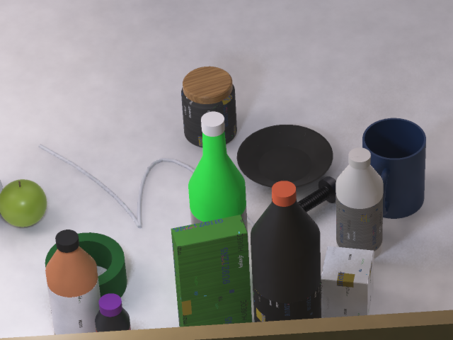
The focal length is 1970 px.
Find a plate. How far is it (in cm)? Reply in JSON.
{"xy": [284, 155], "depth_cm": 293.1}
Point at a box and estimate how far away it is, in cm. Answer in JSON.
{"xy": [347, 282], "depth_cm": 263.4}
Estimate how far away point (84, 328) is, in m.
2.621
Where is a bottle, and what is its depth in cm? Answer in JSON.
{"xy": [112, 314], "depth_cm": 256.9}
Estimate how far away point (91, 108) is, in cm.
303.7
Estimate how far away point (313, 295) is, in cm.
250.8
